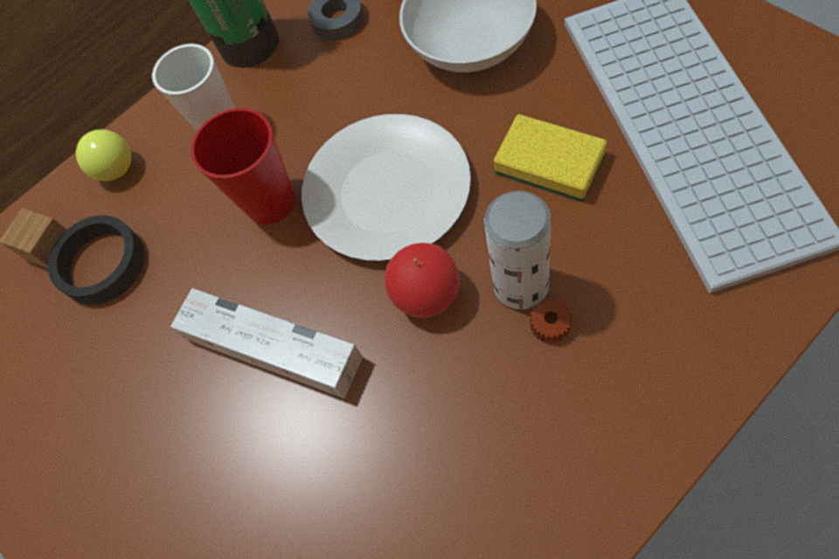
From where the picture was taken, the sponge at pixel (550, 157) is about 71 centimetres away.
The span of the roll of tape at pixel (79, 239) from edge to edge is 9 centimetres.
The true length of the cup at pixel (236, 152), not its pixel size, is 12 centimetres.
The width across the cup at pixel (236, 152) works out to 7 centimetres.
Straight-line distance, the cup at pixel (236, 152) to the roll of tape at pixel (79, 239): 21 centimetres.
